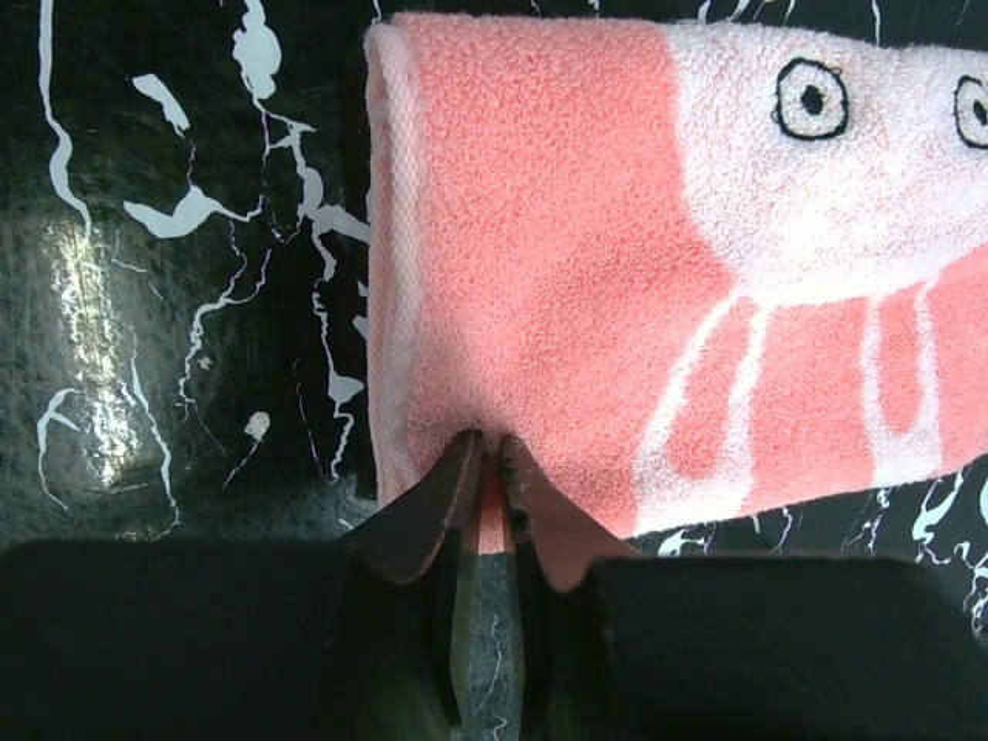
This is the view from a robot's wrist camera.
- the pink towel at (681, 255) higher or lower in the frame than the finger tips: Higher
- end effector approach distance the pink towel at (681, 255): 1.2 inches
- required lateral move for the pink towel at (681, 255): Right
